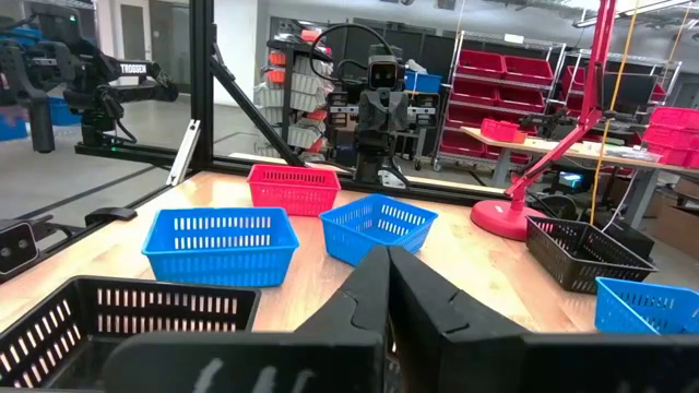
**Question:** L/R offset to the black basket near 583,261 from the tips? Tell me briefly.
**Answer:** About 278 millimetres right.

**Question:** Which way in the onboard image, up or down, gets the tool pointing at the black basket near 583,261? Tell me briefly.
**Answer:** Down, in its own frame.

**Question:** What's the camera's distance to the black basket near 583,261? Tell me briefly.
**Answer:** Somewhere near 439 millimetres.

